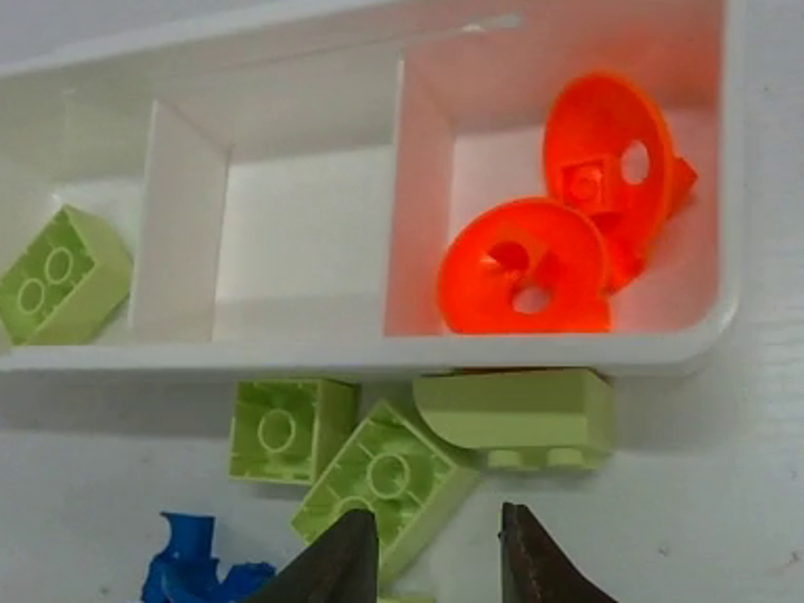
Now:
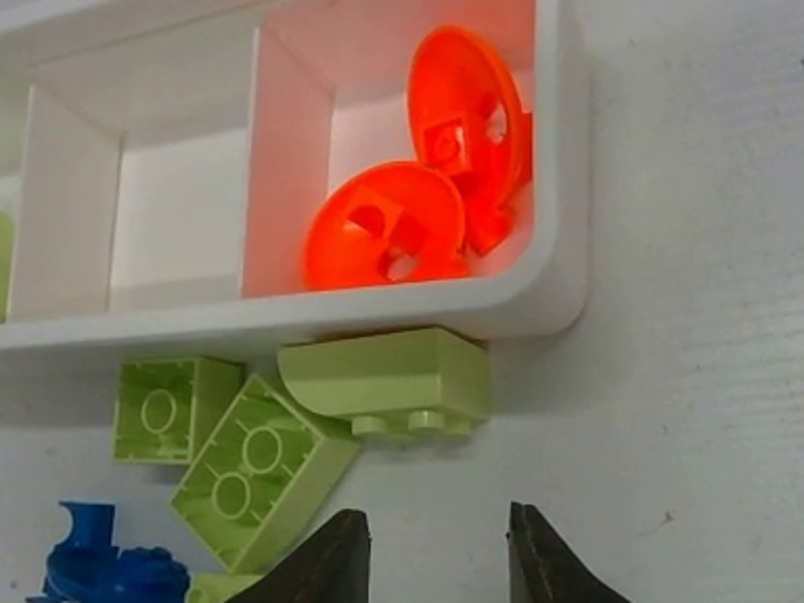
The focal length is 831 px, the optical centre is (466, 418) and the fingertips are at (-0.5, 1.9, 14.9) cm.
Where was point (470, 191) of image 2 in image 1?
[609, 232]
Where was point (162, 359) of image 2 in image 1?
[281, 379]
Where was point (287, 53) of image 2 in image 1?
[424, 84]
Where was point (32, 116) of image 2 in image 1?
[154, 130]
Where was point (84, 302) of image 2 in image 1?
[197, 317]
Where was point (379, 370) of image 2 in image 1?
[520, 407]
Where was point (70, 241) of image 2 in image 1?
[184, 256]
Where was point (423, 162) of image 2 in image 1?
[561, 199]
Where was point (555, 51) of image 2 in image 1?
[740, 121]
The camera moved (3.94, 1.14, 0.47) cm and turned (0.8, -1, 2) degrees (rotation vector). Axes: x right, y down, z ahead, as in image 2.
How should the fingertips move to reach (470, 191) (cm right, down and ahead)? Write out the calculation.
Same point in image 1: (609, 232)
Lens distortion: small
Corrected for the turn = (609, 232) rotated by (-0.8, 1, -2) degrees = (617, 238)
Parallax in x = 617 − 470 = 147 px
Pixels from centre = 617 − 466 = 151 px
Depth = (focal length × move right − pixels from centre × move ahead) ÷ parallax = (831 × 3.94 − 151 × 0.47) ÷ 147 = (3274.14 − 70.97) ÷ 147 = 3203.17 ÷ 147 = 21.8 cm
Right of the camera = (x − centre x) × depth ÷ focal length = (470 − 466) × 21.8 ÷ 831 = 0.1 cm
Down from the camera = (y − centre y) × depth ÷ focal length = (191 − 418) × 21.8 ÷ 831 = -6.0 cm
Offset = (right, down, depth) − fingertips = (0.1, -6.0, 21.8) − (-0.5, 1.9, 14.9) = (0.6, -7.9, 6.9) cm
Between the fingers? no
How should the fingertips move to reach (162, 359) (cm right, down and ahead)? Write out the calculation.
Same point in image 1: (281, 379)
Lens distortion: small
Corrected for the turn = (281, 379) rotated by (-0.8, 1, -2) degrees = (295, 397)
Parallax in x = 295 − 162 = 133 px
Pixels from centre = 295 − 466 = -171 px
Depth = (focal length × move right − pixels from centre × move ahead) ÷ parallax = (831 × 3.94 − (-171) × 0.47) ÷ 133 = (3274.14 − (-80.37)) ÷ 133 = 3354.51 ÷ 133 = 25.2 cm
Right of the camera = (x − centre x) × depth ÷ focal length = (162 − 466) × 25.2 ÷ 831 = -9.2 cm
Down from the camera = (y − centre y) × depth ÷ focal length = (359 − 418) × 25.2 ÷ 831 = -1.8 cm
Offset = (right, down, depth) − fingertips = (-9.2, -1.8, 25.2) − (-0.5, 1.9, 14.9) = (-8.7, -3.7, 10.3) cm
Between the fingers? no
